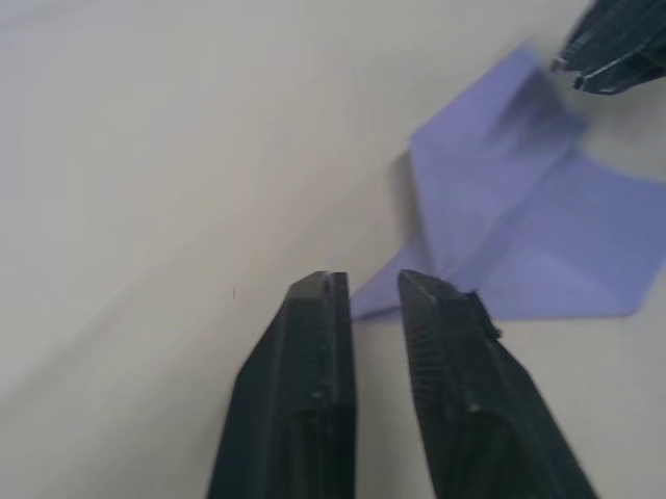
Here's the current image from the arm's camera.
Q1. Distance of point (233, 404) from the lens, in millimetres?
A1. Roughly 61 millimetres.

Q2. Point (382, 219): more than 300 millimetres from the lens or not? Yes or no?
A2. no

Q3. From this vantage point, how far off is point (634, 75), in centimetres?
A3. Point (634, 75) sits about 15.2 centimetres away.

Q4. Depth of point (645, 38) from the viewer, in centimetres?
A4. Estimated at 13.9 centimetres.

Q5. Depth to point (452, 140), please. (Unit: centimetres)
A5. Roughly 16.7 centimetres.

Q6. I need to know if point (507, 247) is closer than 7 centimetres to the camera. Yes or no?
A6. no

